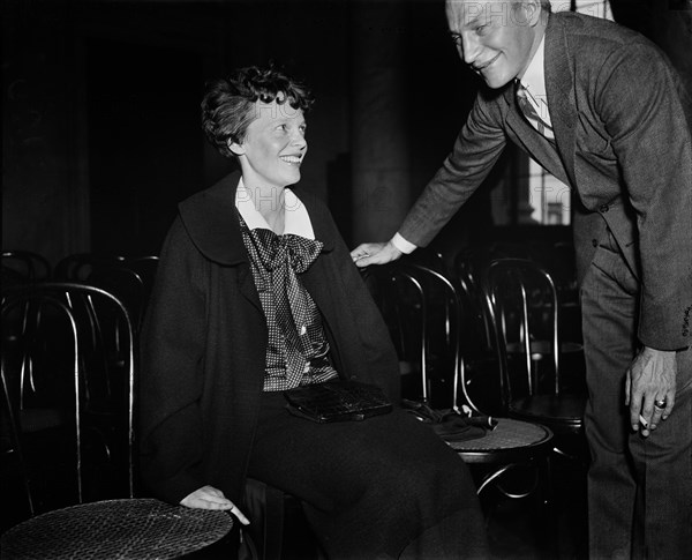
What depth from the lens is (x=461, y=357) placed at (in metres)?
2.98

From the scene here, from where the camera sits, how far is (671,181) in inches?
67.3

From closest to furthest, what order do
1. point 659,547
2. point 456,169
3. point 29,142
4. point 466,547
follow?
point 466,547 < point 659,547 < point 456,169 < point 29,142

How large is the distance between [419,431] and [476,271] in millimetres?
2799

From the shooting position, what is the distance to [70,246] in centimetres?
659

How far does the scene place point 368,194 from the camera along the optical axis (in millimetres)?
6164

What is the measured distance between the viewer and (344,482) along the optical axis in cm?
171

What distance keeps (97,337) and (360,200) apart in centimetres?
313

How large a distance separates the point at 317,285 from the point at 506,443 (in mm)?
633

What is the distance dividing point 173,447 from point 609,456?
116 cm

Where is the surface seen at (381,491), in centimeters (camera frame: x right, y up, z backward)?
(7, -44, -168)

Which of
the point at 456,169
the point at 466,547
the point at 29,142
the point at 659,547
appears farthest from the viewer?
the point at 29,142

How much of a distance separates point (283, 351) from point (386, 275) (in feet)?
3.41

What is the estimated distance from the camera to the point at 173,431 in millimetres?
1808

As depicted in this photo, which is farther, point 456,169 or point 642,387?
point 456,169

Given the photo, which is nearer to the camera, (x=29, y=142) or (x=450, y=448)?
(x=450, y=448)

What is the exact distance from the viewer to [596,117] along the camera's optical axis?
186 cm

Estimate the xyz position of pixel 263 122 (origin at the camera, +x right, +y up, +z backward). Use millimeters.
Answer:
(-209, 397, -2023)

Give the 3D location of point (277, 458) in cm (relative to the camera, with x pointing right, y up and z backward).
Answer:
(-16, -40, -181)

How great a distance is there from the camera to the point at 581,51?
72.7 inches

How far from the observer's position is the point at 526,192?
727 cm

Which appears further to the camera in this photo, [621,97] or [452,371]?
[452,371]

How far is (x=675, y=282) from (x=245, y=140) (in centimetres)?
107
